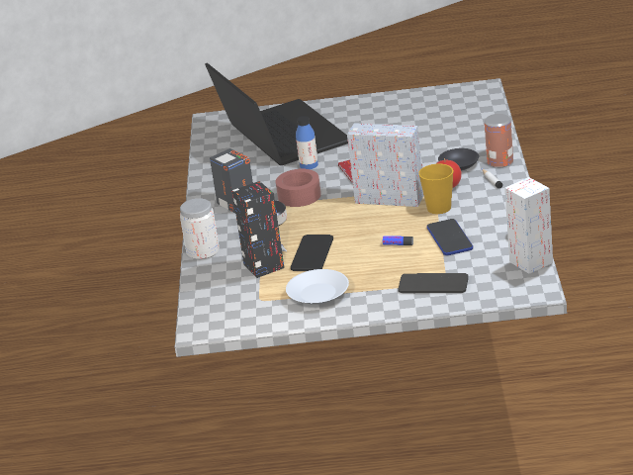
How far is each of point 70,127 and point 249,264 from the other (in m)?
2.816

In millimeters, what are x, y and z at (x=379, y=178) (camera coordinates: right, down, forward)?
(152, -142, 4142)

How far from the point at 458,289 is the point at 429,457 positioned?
3.178 ft

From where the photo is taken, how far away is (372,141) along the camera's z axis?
13.432 feet

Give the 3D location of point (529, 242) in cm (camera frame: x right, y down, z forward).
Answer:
(47.1, 1.2, 379.4)

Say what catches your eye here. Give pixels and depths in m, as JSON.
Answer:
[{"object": "jar", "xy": [199, 229], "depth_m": 4.003}, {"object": "cup", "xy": [437, 187], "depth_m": 4.062}]

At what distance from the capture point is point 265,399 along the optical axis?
4.957 m

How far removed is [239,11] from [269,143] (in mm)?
2511

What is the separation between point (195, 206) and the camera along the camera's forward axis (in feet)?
13.165

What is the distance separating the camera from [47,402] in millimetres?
5069

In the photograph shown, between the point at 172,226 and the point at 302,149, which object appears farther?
the point at 172,226

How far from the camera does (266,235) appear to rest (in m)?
3.910

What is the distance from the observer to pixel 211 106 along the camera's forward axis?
22.018ft

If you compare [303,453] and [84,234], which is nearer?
[303,453]

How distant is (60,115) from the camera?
6579mm

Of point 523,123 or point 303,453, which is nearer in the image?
point 303,453

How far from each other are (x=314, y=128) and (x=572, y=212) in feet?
4.684

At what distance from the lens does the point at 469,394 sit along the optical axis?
4865 millimetres
